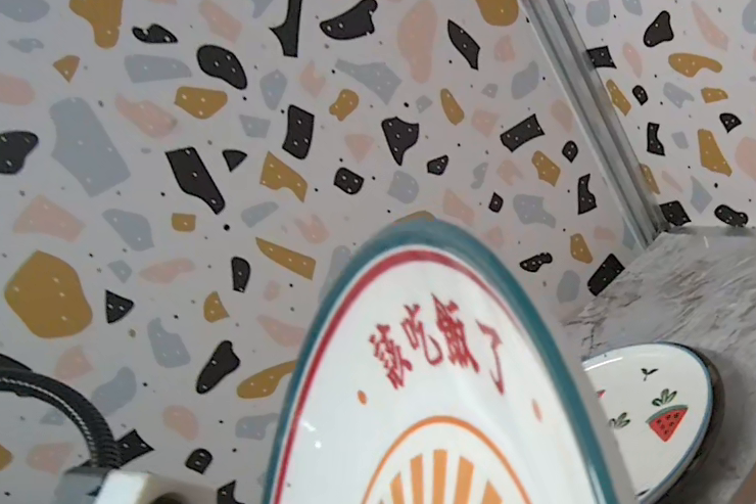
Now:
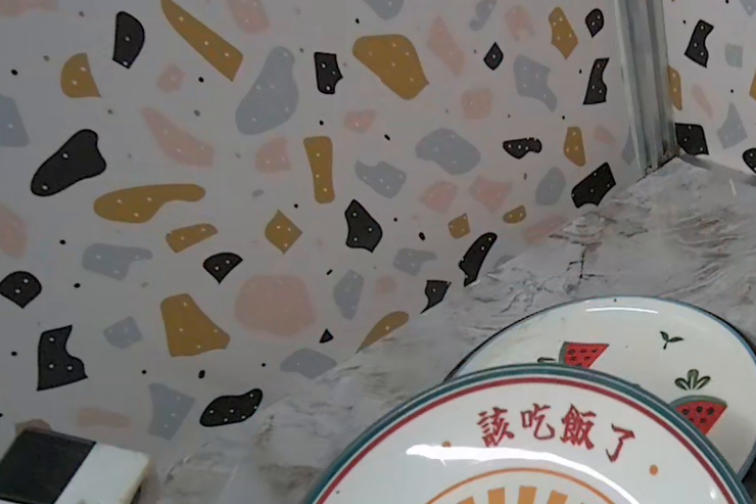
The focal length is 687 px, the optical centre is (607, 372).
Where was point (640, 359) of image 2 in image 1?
[626, 395]
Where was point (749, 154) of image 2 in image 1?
[719, 211]
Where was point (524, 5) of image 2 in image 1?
[510, 158]
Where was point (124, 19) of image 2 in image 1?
[235, 262]
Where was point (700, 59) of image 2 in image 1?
[659, 151]
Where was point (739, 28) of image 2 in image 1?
[676, 119]
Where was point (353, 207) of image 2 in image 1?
hidden
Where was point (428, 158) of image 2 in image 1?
hidden
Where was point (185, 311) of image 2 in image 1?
hidden
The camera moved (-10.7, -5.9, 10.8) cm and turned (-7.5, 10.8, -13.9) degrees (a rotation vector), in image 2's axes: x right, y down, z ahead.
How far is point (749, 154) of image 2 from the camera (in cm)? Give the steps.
In image 1: (719, 211)
Lens distortion: small, but non-square pixels can throw off triangulation
Depth by eye ≈ 67.7 cm
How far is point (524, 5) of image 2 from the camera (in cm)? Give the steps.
In image 1: (510, 158)
Lens distortion: small, but non-square pixels can throw off triangulation
Depth by eye ≈ 61.1 cm
